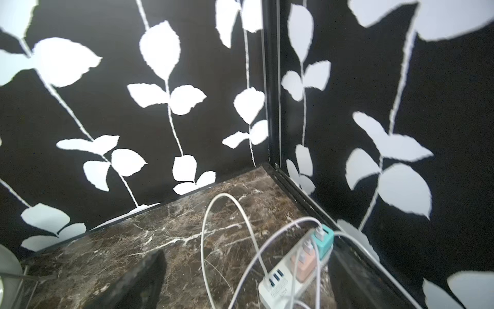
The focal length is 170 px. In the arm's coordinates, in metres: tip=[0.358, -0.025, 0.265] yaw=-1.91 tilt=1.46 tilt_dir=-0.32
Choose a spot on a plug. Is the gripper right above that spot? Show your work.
Plug: pixel (323, 235)
Where the gripper would land: below the image
Gap right in the image: about 0.101 m
Gap up in the image: about 0.122 m
Image right, in the arm's axes = (cos(yaw), sin(yaw)) = (cos(-1.91), sin(-1.91)) = (-0.333, -0.943)
Image up, in the arm's axes = (-sin(yaw), cos(yaw)) = (0.943, -0.333)
Move = gap right * image right + gap up * image up = 0.101 * (-0.333, -0.943) + 0.122 * (0.943, -0.333) = (0.081, -0.136) m
Goal = tip + move = (0.358, -0.025) + (0.081, -0.136) = (0.439, -0.161) m
Distance to move = sqrt(0.081^2 + (-0.136)^2) = 0.158 m
Lined up (within 0.02 m)? 0.158 >= 0.02, so no
